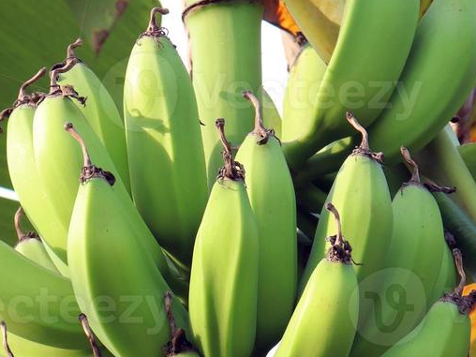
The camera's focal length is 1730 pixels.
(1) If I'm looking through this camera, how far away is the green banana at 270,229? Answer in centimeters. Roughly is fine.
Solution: Somewhere near 97 centimeters.
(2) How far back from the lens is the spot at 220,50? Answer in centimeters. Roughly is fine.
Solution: Approximately 105 centimeters.
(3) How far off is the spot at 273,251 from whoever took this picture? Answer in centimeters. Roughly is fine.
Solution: It's 97 centimeters away.
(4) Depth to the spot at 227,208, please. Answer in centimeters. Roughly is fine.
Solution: The depth is 93 centimeters.
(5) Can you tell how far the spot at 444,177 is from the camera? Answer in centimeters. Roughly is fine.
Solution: That's 107 centimeters.
